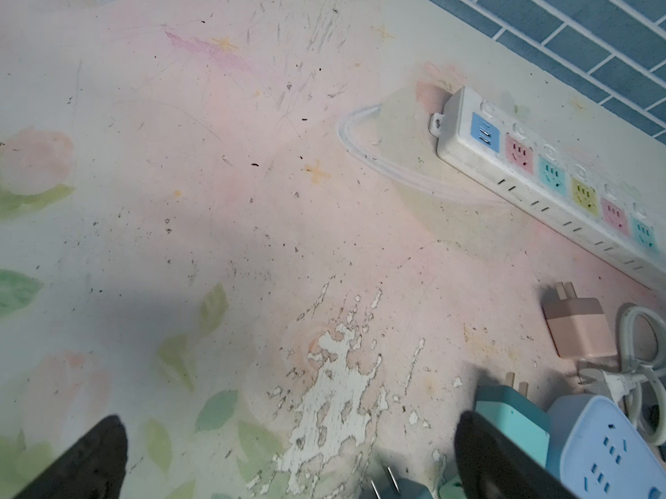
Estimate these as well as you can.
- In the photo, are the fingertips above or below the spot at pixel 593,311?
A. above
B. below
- B
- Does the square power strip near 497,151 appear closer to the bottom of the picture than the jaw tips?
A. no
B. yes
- A
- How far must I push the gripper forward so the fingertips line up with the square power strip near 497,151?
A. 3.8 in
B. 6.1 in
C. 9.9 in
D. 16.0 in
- C
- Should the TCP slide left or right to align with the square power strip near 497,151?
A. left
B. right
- B
